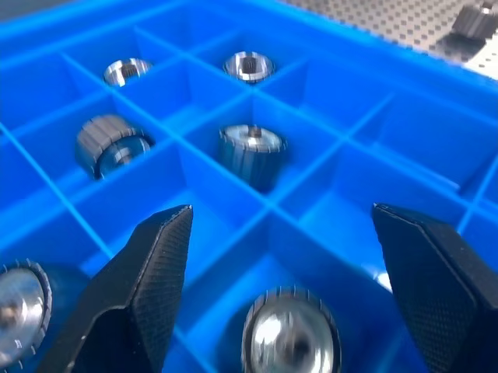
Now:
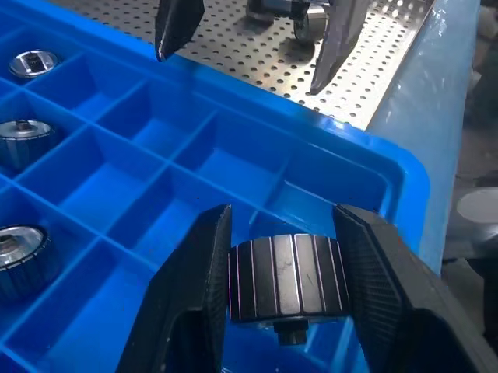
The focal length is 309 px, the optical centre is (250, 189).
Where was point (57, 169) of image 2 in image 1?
[298, 190]
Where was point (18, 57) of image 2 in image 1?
[234, 57]
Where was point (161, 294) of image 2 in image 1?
on the gripper
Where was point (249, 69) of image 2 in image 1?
hidden
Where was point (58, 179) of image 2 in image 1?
[293, 203]
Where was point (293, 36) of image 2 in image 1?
out of view
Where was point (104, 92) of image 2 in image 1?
[317, 103]
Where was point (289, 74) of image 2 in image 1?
out of view
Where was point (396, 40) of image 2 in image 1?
out of view
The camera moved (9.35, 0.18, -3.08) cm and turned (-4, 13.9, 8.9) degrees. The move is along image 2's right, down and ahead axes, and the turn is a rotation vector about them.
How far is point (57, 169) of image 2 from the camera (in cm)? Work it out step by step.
Same point in image 1: (298, 190)
Lens distortion: small
Without the rotation = (298, 190) rotated by (4, -13.9, -8.9) degrees = (221, 167)
Shift in x = 221 - 57 = 164 px
Pixels from centre = 221 - 250 = -29 px
Depth = (focal length * move right - pixels from centre * move ahead) / shift = (309 * 9.35 - (-29) * (-3.08)) / 164 = (2889.15 - 89.32) / 164 = 2799.83 / 164 = 17.1 cm
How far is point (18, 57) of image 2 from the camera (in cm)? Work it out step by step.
Same point in image 1: (234, 57)
Lens distortion: too large to triangulate
Depth by eye ~ 20.9 cm
